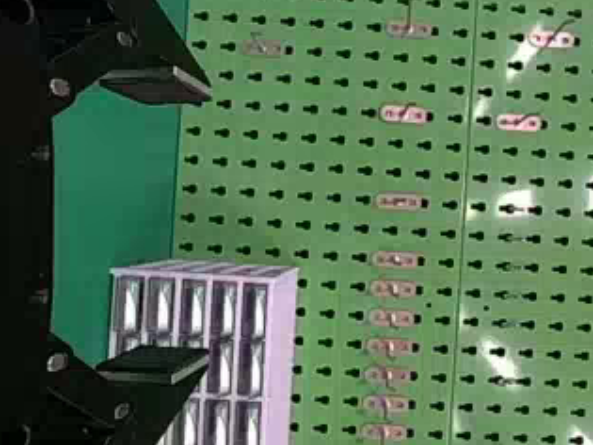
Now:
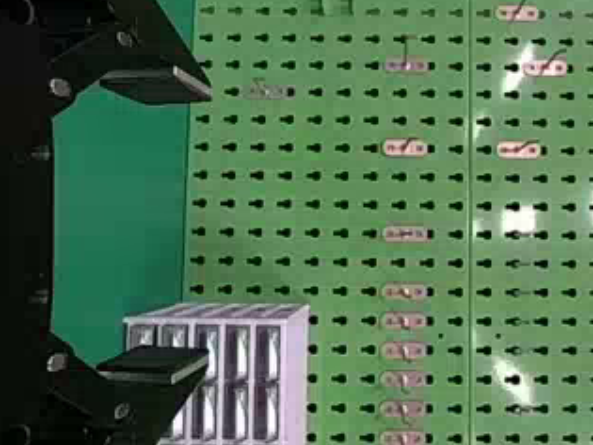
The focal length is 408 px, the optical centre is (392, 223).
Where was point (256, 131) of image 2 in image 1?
[252, 88]
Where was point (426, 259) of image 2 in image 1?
[418, 228]
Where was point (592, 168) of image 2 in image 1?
[591, 146]
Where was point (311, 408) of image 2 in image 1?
[296, 369]
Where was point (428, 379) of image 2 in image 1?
[414, 348]
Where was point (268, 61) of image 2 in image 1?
[267, 16]
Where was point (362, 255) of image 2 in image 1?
[354, 221]
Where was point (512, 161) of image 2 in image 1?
[512, 134]
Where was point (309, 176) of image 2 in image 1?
[304, 138]
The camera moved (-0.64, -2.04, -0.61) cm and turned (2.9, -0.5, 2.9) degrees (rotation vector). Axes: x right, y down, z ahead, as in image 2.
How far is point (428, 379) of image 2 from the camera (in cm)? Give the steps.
Same point in image 1: (414, 348)
Lens distortion: small
Corrected for the turn = (414, 348) rotated by (-2.9, 0.5, -2.9) degrees = (425, 370)
Shift in y = 370 - 379 = -9 px, too small to triangulate
Depth by eye ≈ 72.3 cm
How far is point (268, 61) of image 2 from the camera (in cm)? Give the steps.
Same point in image 1: (267, 16)
Lens distortion: small
Corrected for the turn = (267, 16) rotated by (-2.9, 0.5, -2.9) degrees = (264, 48)
Shift in y = 48 - 61 = -13 px
Pixels from centre = 48 - 223 = -175 px
Depth = (focal length * move down - pixels from centre * move ahead) / shift = (408 * (-2.04) - (-175) * (-0.61)) / (-13) = (-832.32 - 106.75) / (-13) = -939.07 / (-13) = 72.2 cm
